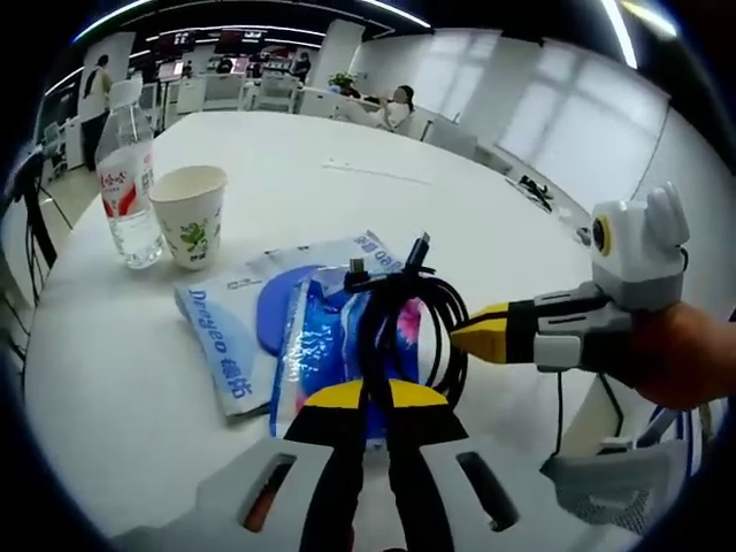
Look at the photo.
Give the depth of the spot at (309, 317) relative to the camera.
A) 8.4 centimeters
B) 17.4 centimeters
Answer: B)
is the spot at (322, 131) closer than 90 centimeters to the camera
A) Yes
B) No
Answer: A)
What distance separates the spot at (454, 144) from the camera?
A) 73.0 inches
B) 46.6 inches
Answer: A)
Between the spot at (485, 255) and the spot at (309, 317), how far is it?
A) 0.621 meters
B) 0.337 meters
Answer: B)
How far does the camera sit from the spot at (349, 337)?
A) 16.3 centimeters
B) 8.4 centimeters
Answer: A)
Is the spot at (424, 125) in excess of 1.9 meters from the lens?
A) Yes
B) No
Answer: A)
